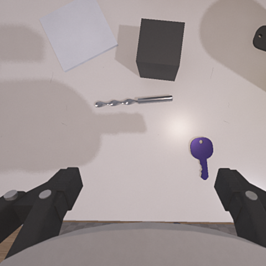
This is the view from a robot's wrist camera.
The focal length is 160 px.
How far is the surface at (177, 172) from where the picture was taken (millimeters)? 174mm.
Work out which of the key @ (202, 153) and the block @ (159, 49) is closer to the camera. The block.
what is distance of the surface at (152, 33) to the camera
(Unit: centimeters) 14.1cm.
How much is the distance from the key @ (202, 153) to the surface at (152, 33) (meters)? 0.129m.
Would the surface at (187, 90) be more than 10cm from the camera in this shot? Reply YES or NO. YES.
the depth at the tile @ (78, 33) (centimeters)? 19.1cm.
